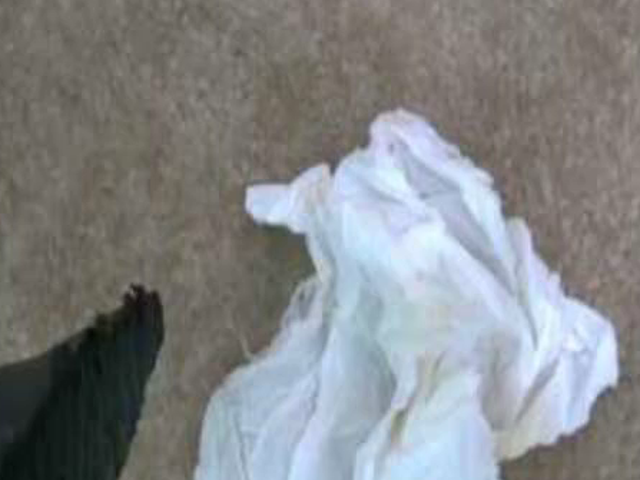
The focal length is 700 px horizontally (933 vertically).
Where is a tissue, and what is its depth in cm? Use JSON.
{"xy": [397, 474], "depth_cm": 15.9}
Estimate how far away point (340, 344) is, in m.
0.179
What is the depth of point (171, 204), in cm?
20.7
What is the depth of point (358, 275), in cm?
17.6
